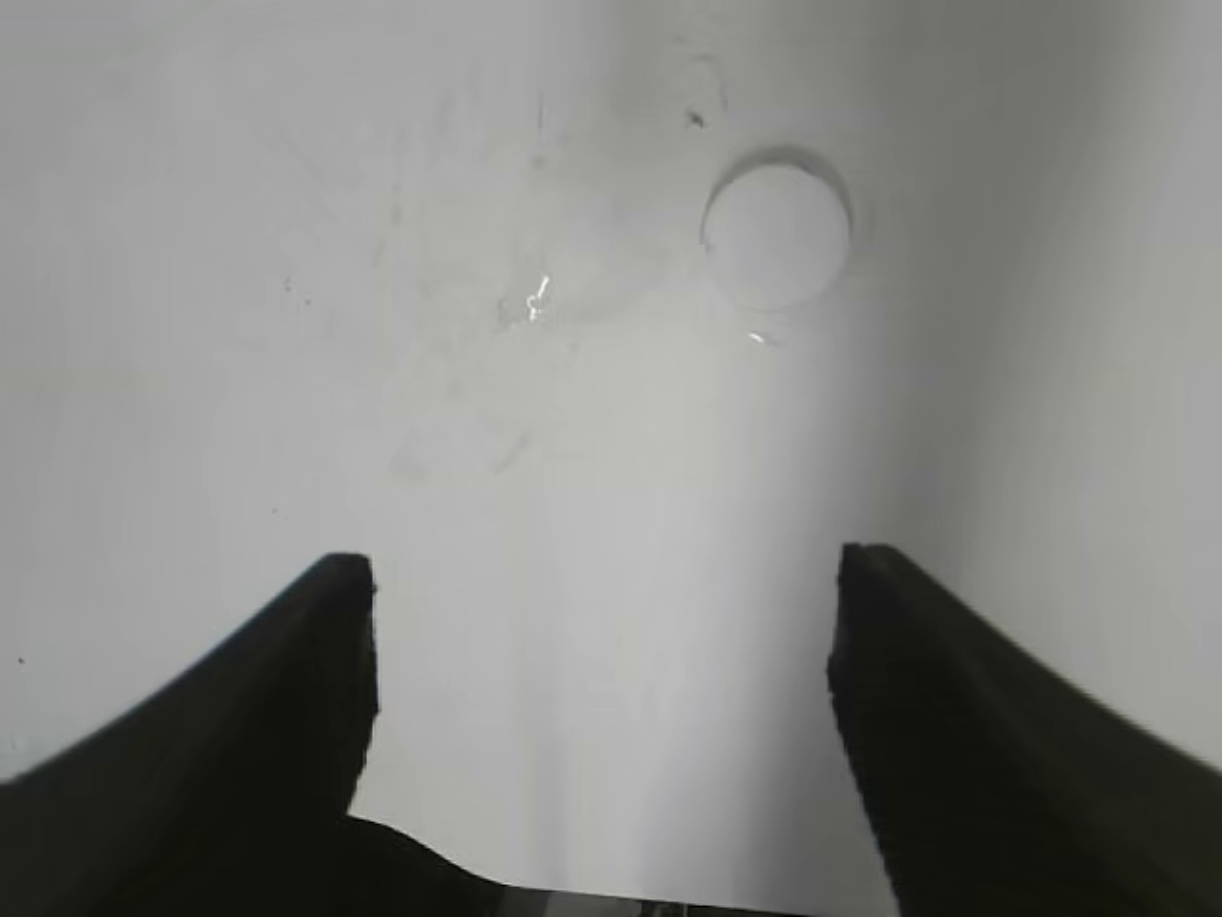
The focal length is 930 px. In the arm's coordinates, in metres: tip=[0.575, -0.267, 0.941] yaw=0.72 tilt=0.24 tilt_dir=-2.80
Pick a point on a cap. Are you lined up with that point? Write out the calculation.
Cap: at (778, 239)
Where the gripper would land: (720, 333)
Error right in the picture ≈ 0.015 m
Error up in the picture ≈ 0.027 m
Picture right, in the arm's axes = (cos(yaw), sin(yaw)) = (cos(0.72), sin(0.72)) = (0.752, 0.659)
Picture up, in the arm's axes = (-sin(yaw), cos(yaw)) = (-0.659, 0.752)
Move = error right × picture right + error up × picture up = 0.015 × (0.752, 0.659) + 0.027 × (-0.659, 0.752) = (-0.007, 0.030) m
Goal = tip + move = (0.575, -0.267) + (-0.007, 0.030) = (0.568, -0.237) m
Distance to move = √((-0.007)² + 0.030²) = 0.031 m
Lined up (within 0.02 m)? 0.031 ≥ 0.02, so no
